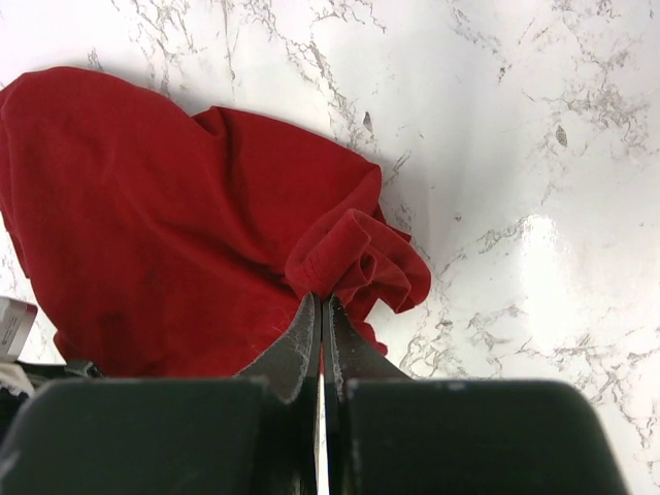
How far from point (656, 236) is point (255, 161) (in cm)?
27.9

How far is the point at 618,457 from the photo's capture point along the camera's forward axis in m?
0.277

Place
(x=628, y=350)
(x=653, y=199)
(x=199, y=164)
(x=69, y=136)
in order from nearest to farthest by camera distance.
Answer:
(x=653, y=199) < (x=628, y=350) < (x=199, y=164) < (x=69, y=136)

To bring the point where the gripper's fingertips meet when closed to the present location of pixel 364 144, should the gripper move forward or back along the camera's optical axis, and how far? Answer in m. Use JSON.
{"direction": "forward", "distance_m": 0.151}

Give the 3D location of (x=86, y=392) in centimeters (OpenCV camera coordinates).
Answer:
(-2.1, 1.2, 3.4)

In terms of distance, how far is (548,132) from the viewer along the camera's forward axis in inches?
10.02

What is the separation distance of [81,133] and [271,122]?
0.181 meters

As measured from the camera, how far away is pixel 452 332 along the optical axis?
0.304m

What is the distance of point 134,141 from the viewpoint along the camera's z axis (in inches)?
13.57

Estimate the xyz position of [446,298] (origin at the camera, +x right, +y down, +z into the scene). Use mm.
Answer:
(88, 37, 300)

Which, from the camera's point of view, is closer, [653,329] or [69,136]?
[653,329]

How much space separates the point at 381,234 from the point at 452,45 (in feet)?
0.561

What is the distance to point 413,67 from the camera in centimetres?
27.7

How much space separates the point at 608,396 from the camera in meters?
0.272

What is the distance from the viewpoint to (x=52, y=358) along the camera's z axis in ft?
1.641

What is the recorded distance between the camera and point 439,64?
0.270 m

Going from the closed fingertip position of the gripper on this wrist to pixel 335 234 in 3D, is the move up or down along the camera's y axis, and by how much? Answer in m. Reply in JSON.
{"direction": "up", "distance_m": 0.026}

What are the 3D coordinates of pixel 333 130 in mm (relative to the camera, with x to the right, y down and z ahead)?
(4, -90, 307)

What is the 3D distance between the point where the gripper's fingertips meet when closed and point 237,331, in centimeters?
23.8

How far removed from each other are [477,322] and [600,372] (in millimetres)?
84

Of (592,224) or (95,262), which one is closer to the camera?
(592,224)

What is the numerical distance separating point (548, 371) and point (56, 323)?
43.4 centimetres

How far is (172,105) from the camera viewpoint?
33.2 cm

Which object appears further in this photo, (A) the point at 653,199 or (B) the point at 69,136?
(B) the point at 69,136

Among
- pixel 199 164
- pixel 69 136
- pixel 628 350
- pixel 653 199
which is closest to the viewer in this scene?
pixel 653 199

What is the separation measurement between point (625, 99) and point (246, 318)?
12.40 inches

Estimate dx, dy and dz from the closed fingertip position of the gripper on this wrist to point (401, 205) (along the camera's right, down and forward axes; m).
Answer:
(0.056, -0.052, 0.150)
